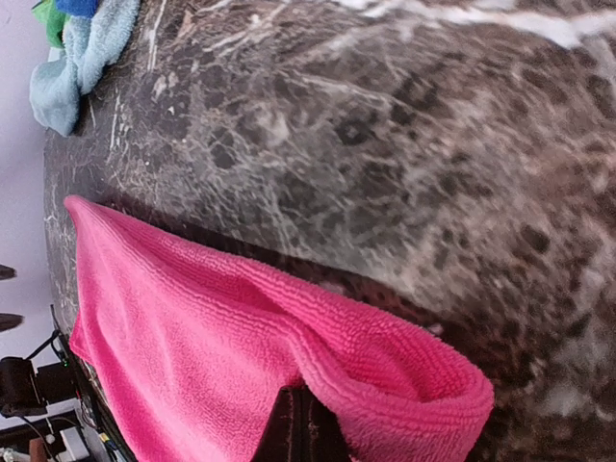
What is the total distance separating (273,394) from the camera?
95 millimetres

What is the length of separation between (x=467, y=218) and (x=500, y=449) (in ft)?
0.204

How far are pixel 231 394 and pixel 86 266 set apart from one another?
0.189m

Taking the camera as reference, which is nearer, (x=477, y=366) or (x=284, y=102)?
(x=477, y=366)

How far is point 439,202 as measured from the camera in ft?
0.236

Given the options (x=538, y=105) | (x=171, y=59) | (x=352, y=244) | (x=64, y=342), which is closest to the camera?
(x=538, y=105)

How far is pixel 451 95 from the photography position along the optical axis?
0.066 meters

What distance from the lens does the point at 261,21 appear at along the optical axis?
102mm

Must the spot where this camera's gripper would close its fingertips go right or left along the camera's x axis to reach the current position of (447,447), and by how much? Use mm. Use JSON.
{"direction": "right", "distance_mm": 32}

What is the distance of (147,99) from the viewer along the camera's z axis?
16.0 cm

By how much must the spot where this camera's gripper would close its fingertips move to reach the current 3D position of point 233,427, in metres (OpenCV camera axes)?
(-0.026, 0.024, 0.017)

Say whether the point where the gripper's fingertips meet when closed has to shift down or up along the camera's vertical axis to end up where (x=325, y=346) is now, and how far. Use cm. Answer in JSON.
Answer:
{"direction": "up", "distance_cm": 2.3}

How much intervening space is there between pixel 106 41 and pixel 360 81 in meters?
0.195

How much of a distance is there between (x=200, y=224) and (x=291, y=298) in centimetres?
6.1

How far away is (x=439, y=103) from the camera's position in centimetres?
6.9

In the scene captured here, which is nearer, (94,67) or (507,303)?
(507,303)

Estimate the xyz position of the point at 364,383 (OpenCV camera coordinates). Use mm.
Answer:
(15, 36, 71)

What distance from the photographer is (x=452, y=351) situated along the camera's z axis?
67 mm

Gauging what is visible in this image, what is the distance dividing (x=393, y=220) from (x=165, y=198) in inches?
4.51

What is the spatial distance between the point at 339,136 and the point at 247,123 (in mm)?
38

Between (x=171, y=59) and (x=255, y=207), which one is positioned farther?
(x=171, y=59)

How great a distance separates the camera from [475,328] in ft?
0.222

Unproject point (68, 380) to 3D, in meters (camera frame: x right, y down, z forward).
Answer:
(-0.353, 0.228, 0.386)

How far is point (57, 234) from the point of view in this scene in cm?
37.8

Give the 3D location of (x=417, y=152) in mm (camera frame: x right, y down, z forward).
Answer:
(28, -19, 74)

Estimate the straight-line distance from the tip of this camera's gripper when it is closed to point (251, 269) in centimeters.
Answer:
4.4

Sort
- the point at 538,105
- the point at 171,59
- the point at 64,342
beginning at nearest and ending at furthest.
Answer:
the point at 538,105, the point at 171,59, the point at 64,342
